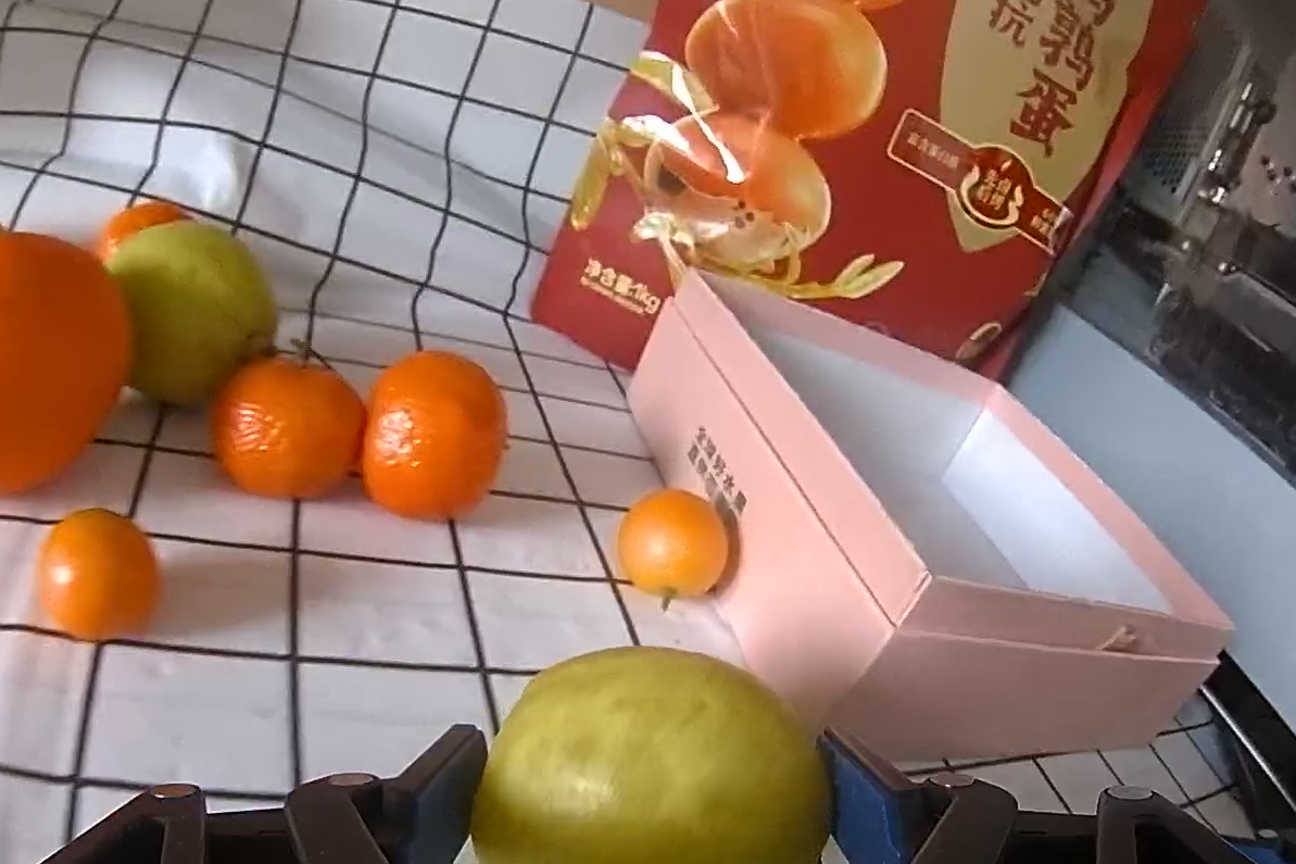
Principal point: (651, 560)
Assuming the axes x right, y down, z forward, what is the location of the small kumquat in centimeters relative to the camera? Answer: (0.9, 0.0, 23.7)
